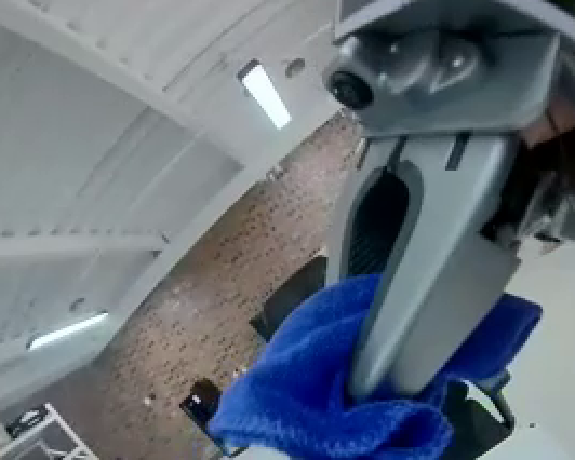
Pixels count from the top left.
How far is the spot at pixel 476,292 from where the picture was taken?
approx. 100 mm

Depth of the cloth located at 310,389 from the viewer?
approx. 111 mm

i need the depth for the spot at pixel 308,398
approx. 110 mm

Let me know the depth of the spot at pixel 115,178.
approx. 2833 mm

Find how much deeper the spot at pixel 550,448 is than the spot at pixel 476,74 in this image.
approx. 151 mm

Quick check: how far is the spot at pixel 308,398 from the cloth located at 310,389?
approx. 3 mm

